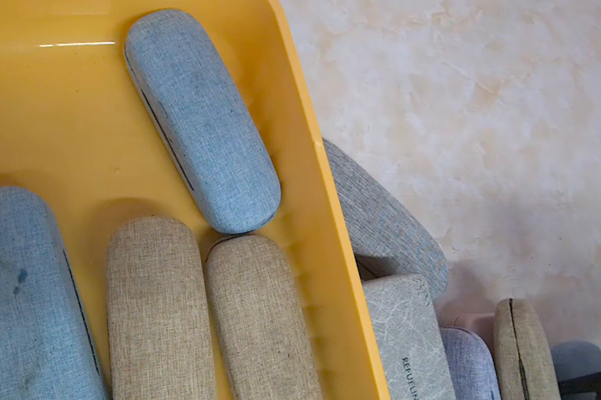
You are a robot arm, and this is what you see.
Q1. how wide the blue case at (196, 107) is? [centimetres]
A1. 6.0 cm

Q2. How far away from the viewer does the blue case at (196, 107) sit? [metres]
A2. 0.272 m

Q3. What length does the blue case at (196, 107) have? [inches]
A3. 6.1 in

